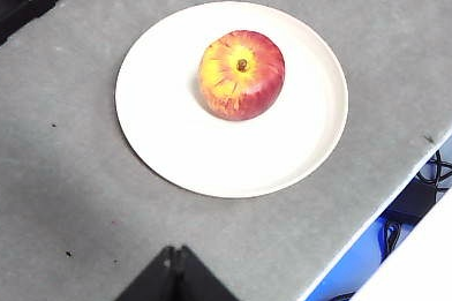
To grasp the apple seen at (x=242, y=65), what opening width is needed?

0.072 metres

I need the width of the plate seen at (x=206, y=153).

0.207 metres

What's the depth of the plate seen at (x=206, y=153) in this frame?

0.452 metres

